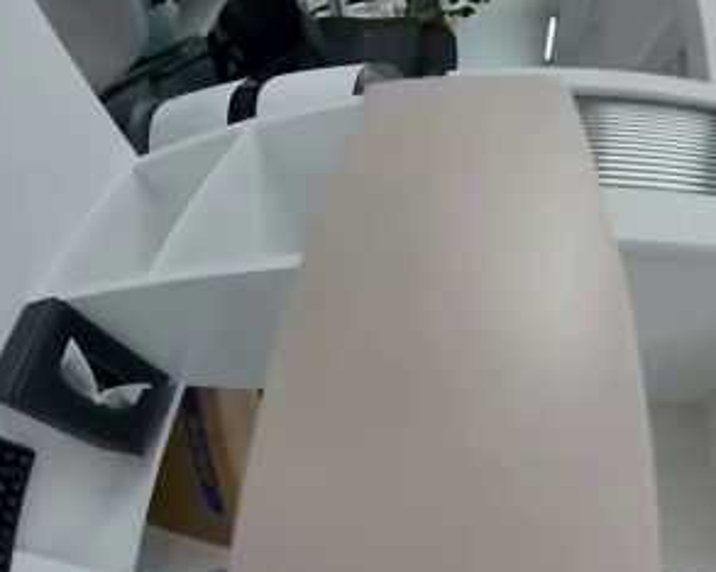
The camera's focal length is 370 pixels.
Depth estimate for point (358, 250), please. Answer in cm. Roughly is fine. 9 centimetres.
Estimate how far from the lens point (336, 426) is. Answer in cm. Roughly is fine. 6 centimetres.
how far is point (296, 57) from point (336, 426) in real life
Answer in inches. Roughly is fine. 64 inches.
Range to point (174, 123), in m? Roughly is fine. 1.14 metres.
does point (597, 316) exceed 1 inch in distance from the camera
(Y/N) Y.
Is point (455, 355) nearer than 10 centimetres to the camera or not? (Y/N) Y.
